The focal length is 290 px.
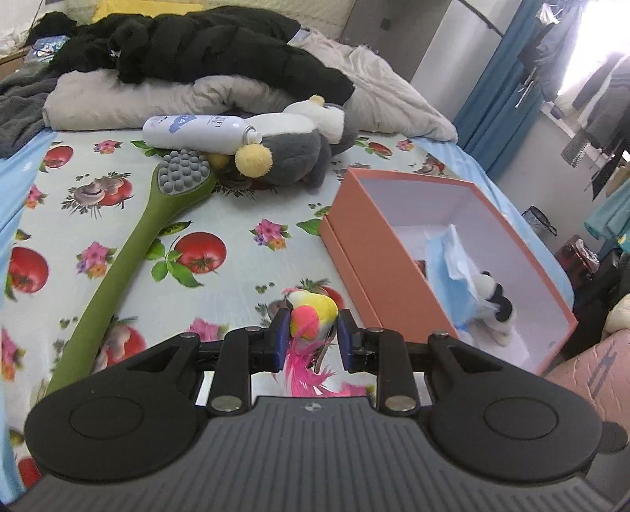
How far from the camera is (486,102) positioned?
6.548 feet

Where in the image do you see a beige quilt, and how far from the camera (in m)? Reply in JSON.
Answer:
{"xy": [393, 91], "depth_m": 0.983}

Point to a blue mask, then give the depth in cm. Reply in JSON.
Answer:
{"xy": [453, 268], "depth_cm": 36.1}

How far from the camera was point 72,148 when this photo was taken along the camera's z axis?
0.395 metres

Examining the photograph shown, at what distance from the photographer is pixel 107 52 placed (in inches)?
17.94

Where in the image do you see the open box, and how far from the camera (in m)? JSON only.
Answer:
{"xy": [342, 236], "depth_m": 0.409}

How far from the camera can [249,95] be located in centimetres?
56.2

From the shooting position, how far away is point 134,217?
367 millimetres

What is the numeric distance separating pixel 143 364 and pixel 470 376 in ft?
0.305

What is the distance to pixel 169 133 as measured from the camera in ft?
1.361

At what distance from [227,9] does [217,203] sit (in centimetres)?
77.4

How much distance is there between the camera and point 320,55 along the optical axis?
3.046 ft

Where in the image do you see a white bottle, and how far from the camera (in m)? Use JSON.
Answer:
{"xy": [197, 132], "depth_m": 0.399}

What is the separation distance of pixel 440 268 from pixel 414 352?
0.321 m

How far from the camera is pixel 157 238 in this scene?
360 mm

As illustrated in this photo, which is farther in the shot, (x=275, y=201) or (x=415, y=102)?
(x=415, y=102)

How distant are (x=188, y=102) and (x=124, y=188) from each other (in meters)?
0.246

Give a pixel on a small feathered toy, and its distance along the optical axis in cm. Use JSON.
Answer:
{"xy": [313, 317], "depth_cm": 15.2}

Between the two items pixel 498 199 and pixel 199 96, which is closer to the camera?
pixel 199 96

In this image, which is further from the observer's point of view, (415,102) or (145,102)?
(415,102)

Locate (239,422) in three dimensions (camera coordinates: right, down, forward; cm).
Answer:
(-1.6, 3.7, 5.3)

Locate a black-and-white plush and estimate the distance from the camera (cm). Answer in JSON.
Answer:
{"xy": [498, 305], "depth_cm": 37.0}

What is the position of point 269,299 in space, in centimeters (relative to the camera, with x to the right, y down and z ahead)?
(-5.6, 6.4, 35.8)
